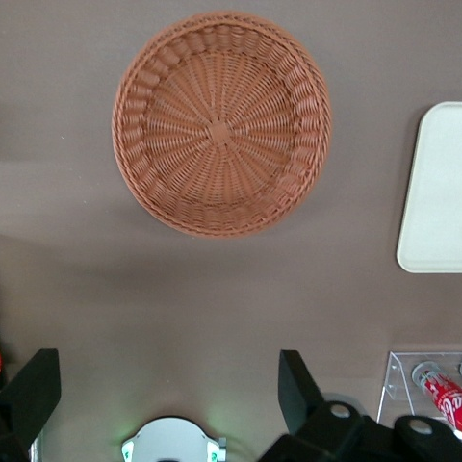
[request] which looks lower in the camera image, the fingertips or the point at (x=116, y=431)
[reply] the point at (x=116, y=431)
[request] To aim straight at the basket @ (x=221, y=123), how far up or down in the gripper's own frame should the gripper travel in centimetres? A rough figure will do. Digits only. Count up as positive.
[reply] +15
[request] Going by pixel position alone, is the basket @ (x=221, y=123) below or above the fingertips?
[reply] above
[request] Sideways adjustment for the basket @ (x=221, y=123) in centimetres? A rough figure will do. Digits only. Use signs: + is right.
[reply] +5
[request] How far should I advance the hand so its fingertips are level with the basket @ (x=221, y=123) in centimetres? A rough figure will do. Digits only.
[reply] 41
